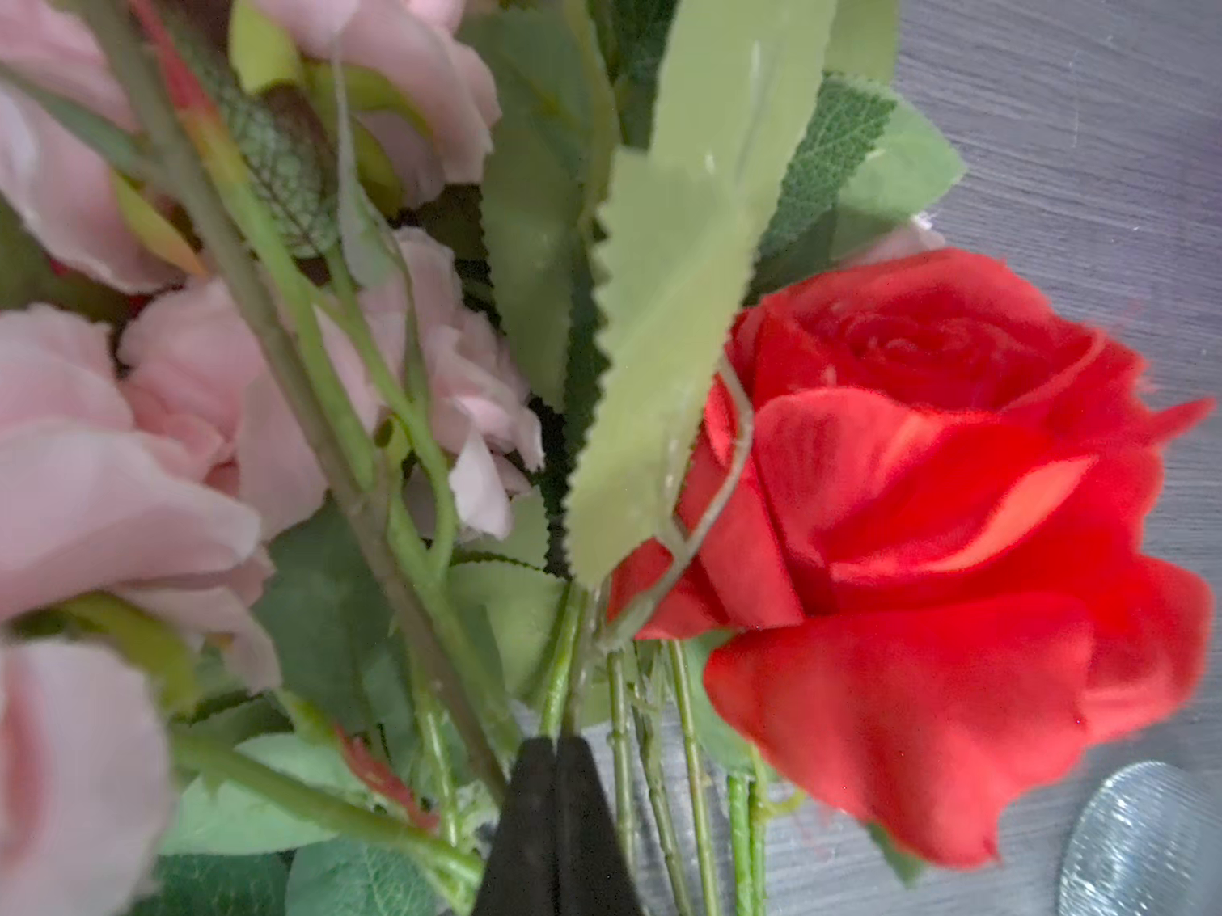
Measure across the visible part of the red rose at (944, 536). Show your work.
Real span ≈ 6.9 cm
Edges: (786, 778), (1083, 326)
Apparent span = √((1083 − 786)² + (778 − 326)²) = 541 px
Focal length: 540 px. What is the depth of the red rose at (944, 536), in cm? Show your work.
Distance from the camera = focal length × real span / apparent span = 540 × 6.9 / 541 = 6.9 cm
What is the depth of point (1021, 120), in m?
0.195
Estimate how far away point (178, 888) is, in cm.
11.9
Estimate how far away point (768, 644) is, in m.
0.077
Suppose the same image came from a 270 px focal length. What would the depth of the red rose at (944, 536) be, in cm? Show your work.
Distance from the camera = focal length × real span / apparent span = 270 × 6.9 / 541 = 3.4 cm
